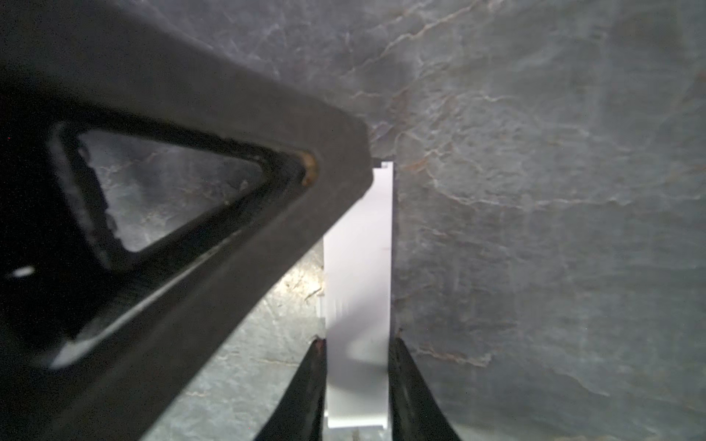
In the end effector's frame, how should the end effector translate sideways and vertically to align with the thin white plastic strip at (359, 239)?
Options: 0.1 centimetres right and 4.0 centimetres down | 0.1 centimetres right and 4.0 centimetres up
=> 0.1 centimetres right and 4.0 centimetres up
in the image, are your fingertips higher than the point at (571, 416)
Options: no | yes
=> yes
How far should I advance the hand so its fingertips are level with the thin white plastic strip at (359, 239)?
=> 1.3 centimetres.
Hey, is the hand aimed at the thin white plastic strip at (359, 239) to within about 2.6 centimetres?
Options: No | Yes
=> No
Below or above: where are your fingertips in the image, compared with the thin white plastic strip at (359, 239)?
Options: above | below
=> below
